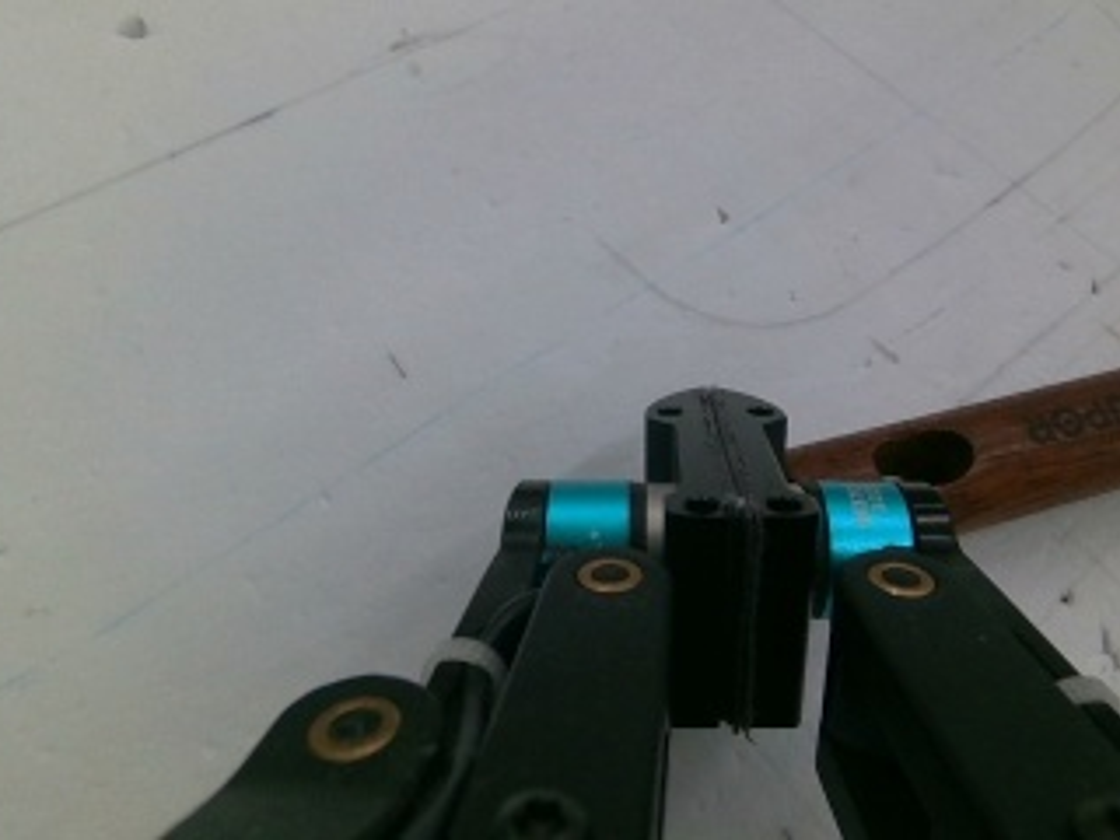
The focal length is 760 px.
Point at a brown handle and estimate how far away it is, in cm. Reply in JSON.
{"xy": [1034, 449], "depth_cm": 10.1}
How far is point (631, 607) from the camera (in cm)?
6.0
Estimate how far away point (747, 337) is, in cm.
12.9
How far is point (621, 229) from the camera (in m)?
0.138
